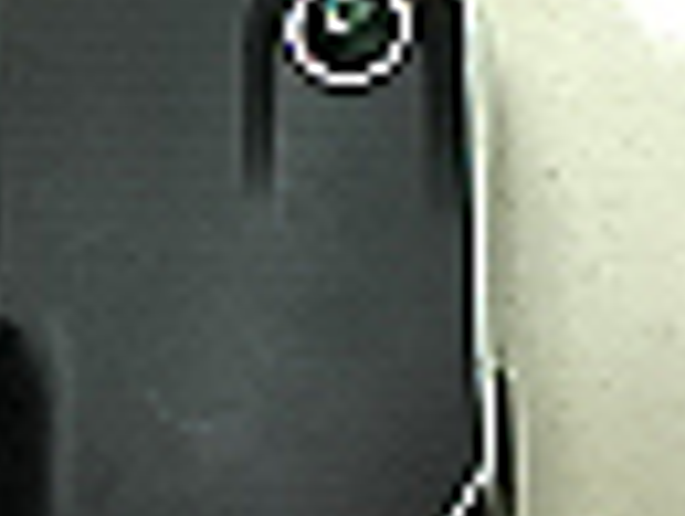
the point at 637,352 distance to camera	28.2 inches
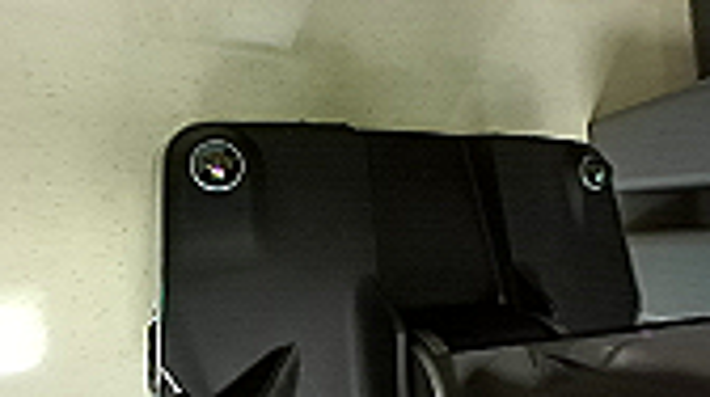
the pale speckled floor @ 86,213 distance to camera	24.2 inches
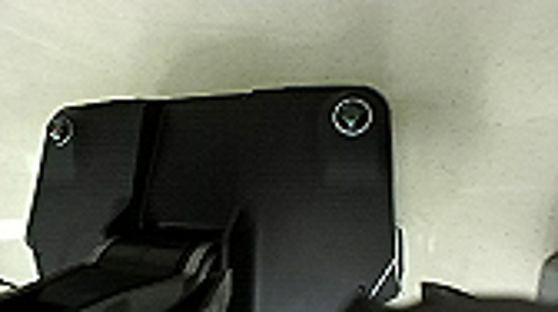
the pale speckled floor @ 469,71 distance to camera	26.2 inches
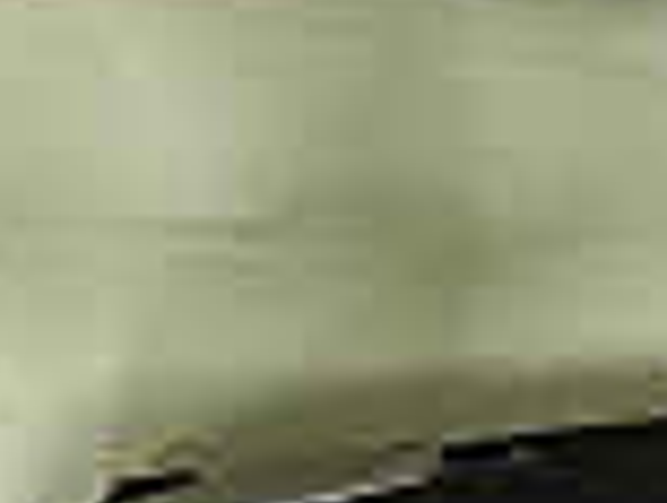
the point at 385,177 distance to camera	30.2 inches
